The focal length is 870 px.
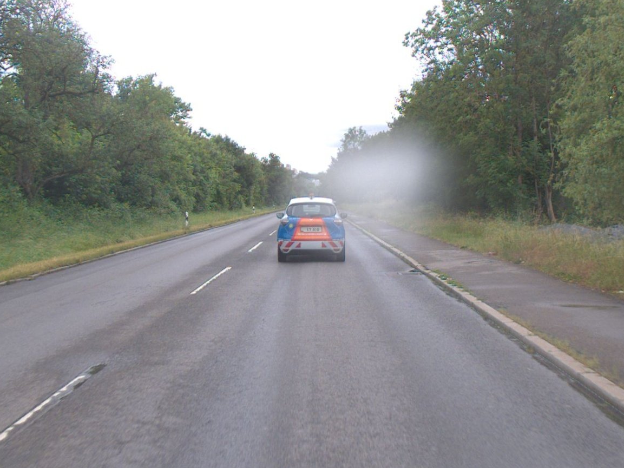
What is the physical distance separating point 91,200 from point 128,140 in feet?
24.0

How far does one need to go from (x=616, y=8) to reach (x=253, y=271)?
29.8 ft

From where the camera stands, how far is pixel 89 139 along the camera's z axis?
46548 mm

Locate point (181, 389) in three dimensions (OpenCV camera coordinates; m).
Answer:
(-1.06, 1.20, 7.10)

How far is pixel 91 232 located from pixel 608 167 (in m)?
22.8

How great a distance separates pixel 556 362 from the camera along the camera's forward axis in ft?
27.1

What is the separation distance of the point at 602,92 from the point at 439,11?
2522 cm

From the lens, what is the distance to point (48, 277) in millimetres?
19476

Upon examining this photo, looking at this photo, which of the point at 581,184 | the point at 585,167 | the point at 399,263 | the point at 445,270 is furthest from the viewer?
the point at 399,263

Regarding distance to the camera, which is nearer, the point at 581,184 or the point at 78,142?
the point at 581,184

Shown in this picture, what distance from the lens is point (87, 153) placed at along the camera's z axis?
40.3 metres

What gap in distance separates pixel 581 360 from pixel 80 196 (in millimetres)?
37714

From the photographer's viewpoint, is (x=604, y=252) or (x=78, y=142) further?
(x=78, y=142)

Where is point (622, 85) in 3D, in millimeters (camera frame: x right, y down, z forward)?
(6399, -2909, 17866)

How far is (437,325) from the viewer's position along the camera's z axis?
10.8 meters

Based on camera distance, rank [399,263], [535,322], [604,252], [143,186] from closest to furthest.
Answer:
[535,322] < [604,252] < [399,263] < [143,186]

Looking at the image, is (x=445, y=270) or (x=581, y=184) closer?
(x=445, y=270)

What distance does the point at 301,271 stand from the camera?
18.5 m

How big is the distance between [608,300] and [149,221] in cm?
4116

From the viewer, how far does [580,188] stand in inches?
754

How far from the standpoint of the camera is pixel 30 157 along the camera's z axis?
32.5 m

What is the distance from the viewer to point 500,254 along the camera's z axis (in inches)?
842

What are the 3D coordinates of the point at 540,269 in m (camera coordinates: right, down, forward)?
(4.34, 0.63, 16.60)
